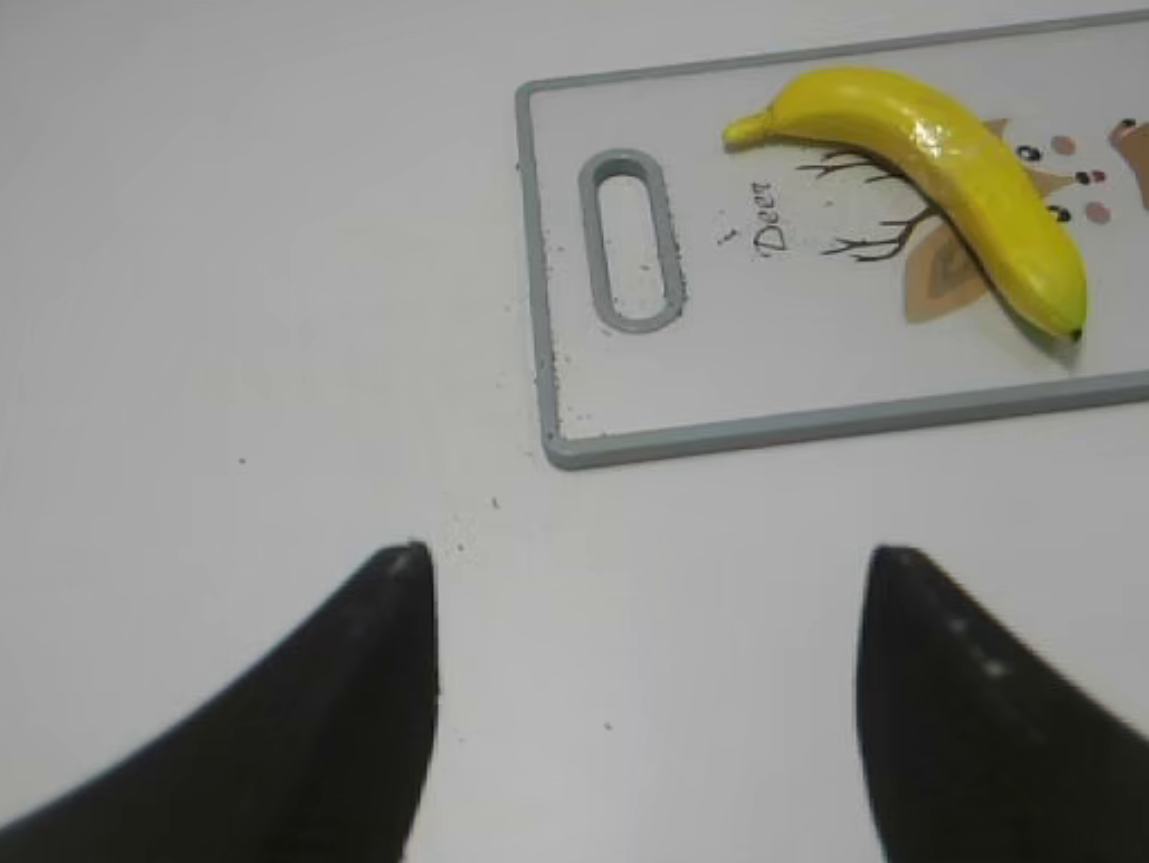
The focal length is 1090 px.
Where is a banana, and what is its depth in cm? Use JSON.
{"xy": [881, 112], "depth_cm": 49.4}
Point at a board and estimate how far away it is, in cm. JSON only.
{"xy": [772, 291], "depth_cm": 47.7}
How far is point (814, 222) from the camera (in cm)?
49.8
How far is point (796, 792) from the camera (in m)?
0.360
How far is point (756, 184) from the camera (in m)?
0.514
